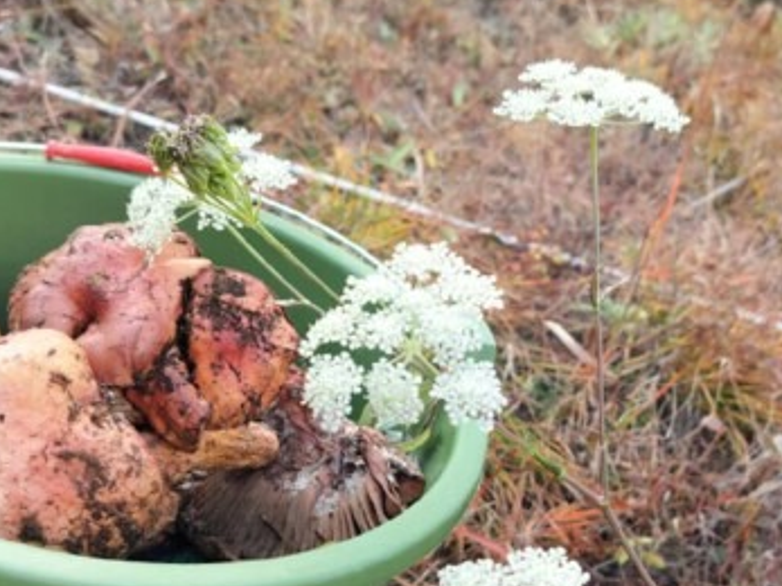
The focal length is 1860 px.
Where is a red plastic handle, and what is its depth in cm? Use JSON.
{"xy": [102, 156], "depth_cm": 96.3}
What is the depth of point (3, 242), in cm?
98.5
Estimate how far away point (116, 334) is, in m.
0.894
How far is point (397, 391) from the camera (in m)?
0.786
